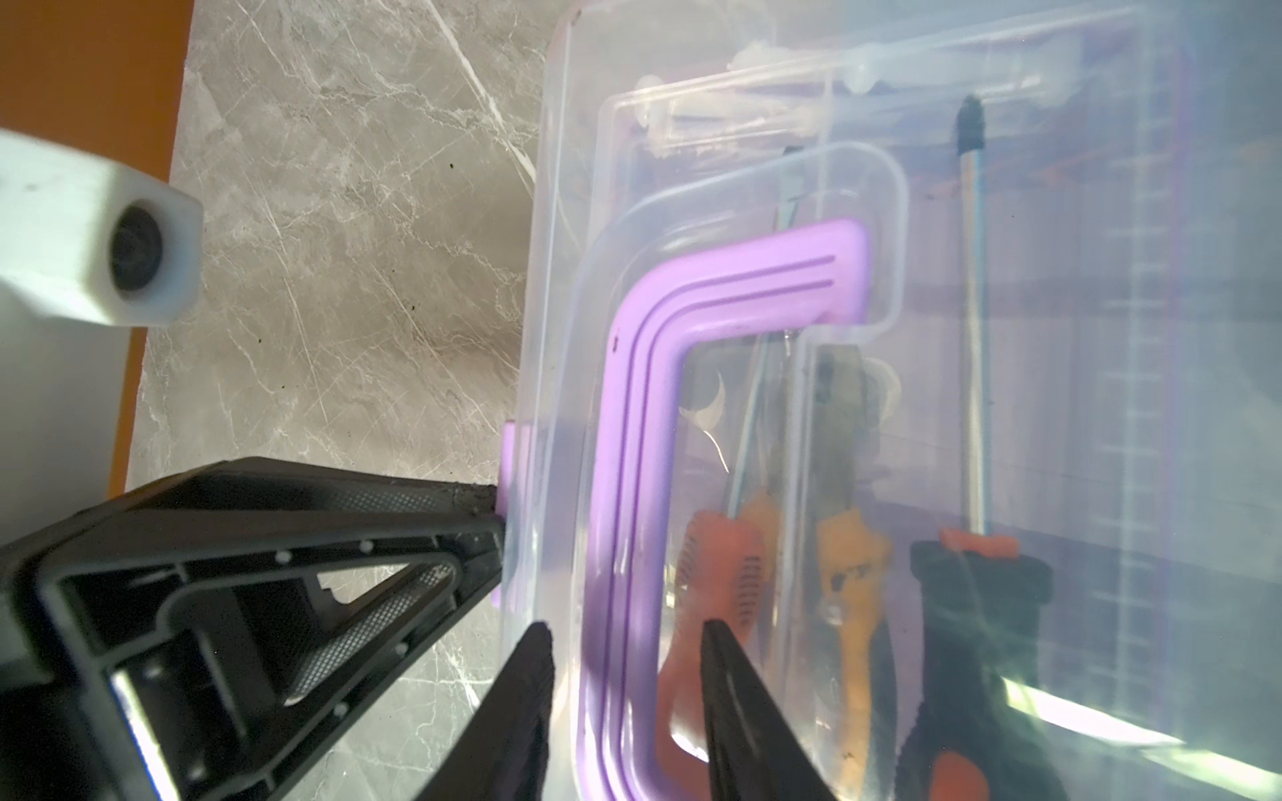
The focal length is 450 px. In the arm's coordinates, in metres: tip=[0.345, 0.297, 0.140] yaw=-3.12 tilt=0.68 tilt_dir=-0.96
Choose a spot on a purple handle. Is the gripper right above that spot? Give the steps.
Purple handle: at (692, 290)
Where the gripper would land: (638, 625)
Offset right in the image ~ 0.015 m
Offset up in the image ~ 0.070 m
Image right, in the arm's axes = (cos(yaw), sin(yaw)) = (cos(-3.12), sin(-3.12)) = (-1.000, -0.022)
Image up, in the arm's axes = (-sin(yaw), cos(yaw)) = (0.022, -1.000)
Move = offset right * image right + offset up * image up = 0.015 * (-1.000, -0.022) + 0.070 * (0.022, -1.000) = (-0.013, -0.070) m
Goal = tip + move = (0.345, 0.297) + (-0.013, -0.070) = (0.332, 0.227) m
Length of the move = sqrt((-0.013)**2 + (-0.070)**2) = 0.071 m
Lined up (within 0.02 m)? 0.071 >= 0.02, so no
